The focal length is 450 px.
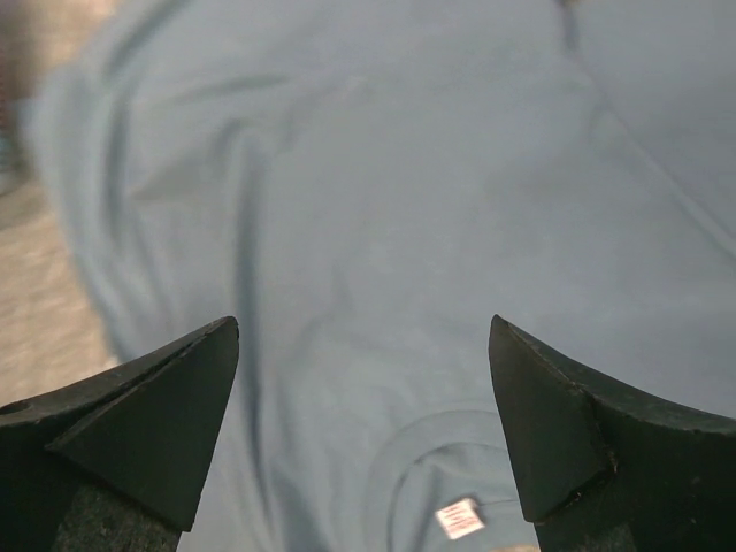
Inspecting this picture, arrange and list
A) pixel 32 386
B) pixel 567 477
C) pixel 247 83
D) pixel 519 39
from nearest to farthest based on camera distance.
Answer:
pixel 567 477
pixel 519 39
pixel 247 83
pixel 32 386

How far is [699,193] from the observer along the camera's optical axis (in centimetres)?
25.4

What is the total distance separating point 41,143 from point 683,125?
62.5 cm

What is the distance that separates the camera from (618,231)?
271 millimetres

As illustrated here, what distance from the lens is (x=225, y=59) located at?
0.403 m

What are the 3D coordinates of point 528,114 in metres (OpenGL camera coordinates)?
(0.099, 0.104, -0.294)

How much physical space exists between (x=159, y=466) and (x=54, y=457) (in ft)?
0.111

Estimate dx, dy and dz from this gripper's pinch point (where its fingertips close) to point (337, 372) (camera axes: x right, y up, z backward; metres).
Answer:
(-0.025, -0.058, -0.201)

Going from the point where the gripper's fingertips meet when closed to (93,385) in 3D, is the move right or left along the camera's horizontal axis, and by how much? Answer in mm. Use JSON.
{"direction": "left", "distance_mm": 51}

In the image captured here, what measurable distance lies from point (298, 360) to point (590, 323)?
0.713ft

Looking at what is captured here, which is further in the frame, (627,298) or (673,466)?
(627,298)

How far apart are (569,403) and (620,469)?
0.059 ft

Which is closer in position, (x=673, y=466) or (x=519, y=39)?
(x=673, y=466)

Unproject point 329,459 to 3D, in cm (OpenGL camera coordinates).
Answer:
(-3.7, -14.5, -35.2)

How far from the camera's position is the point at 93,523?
0.076 meters

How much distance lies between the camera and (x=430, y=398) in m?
0.318

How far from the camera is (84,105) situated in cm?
48.7

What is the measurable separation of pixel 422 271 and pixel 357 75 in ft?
0.528

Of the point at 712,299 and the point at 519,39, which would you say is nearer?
the point at 712,299

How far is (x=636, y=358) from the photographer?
0.873 ft

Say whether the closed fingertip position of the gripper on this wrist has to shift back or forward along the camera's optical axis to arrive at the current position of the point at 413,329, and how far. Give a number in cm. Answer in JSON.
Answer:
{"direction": "forward", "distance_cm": 17.6}

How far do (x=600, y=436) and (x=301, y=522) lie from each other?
1.149 feet

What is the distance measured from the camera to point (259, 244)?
384 millimetres

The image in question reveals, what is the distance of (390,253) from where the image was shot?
333 mm

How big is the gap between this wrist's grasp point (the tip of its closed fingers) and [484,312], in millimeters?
173

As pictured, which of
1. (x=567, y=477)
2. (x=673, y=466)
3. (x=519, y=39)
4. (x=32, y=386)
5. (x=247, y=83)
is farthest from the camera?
(x=32, y=386)

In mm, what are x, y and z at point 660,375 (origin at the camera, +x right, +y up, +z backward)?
(165, -59, -261)
